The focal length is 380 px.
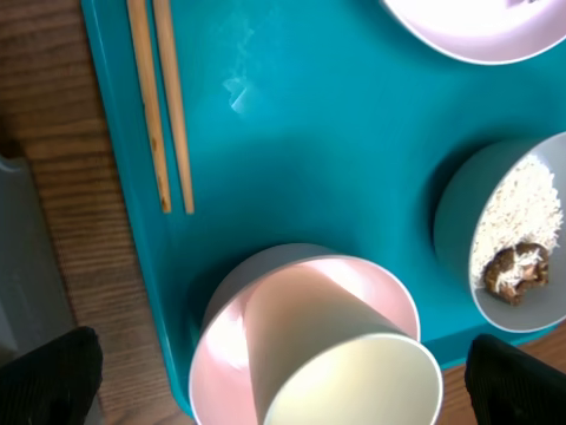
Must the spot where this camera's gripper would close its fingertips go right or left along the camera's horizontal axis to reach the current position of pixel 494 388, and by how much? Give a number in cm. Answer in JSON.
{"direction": "right", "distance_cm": 4.7}

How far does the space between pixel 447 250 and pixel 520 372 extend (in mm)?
155

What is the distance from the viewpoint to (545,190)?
0.814ft

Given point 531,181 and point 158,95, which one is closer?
point 158,95

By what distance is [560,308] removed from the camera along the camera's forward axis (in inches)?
9.32

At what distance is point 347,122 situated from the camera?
20.7cm

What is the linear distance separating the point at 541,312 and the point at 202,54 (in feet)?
0.820

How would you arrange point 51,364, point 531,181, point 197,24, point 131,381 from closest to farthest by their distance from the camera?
point 51,364, point 197,24, point 131,381, point 531,181

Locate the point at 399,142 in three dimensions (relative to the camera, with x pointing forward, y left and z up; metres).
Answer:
(0.219, -0.067, 0.040)

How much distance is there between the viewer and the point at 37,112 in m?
0.166

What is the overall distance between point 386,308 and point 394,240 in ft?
0.160

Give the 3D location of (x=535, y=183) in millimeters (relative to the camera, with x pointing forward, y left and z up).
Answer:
(245, -163, 19)

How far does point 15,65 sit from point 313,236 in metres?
0.162

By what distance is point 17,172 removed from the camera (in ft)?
0.521

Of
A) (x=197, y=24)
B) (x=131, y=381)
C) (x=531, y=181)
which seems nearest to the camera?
(x=197, y=24)

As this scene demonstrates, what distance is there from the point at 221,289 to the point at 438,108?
15.8 cm

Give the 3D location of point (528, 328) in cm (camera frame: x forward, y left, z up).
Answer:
(22.6, -14.7, -6.9)

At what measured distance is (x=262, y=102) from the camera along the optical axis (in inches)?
7.51

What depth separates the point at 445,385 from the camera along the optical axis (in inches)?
11.59

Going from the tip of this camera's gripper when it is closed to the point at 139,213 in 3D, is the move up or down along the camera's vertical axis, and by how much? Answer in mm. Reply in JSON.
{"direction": "up", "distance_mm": 34}

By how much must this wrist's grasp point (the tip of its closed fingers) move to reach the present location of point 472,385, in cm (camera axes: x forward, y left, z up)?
(-0.2, -4.7, -0.9)

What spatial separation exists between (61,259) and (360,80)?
176 mm

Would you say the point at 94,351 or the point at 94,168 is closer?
the point at 94,351

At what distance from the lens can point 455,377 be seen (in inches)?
11.63

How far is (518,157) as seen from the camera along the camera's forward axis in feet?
0.624

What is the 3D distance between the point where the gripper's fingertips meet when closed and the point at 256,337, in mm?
82

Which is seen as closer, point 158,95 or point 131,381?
point 158,95
